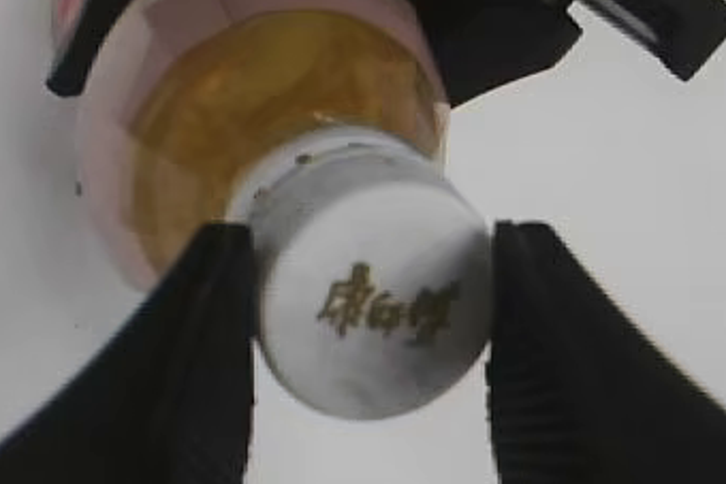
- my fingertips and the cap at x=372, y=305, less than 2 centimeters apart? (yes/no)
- Yes.
